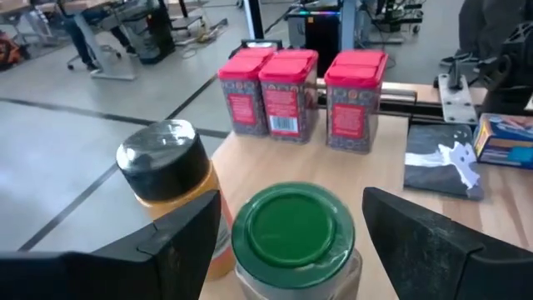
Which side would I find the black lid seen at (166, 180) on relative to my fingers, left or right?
Left.
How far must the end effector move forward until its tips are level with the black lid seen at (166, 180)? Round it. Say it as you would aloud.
Three centimetres.
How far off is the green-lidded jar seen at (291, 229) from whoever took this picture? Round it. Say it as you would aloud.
Nine centimetres.
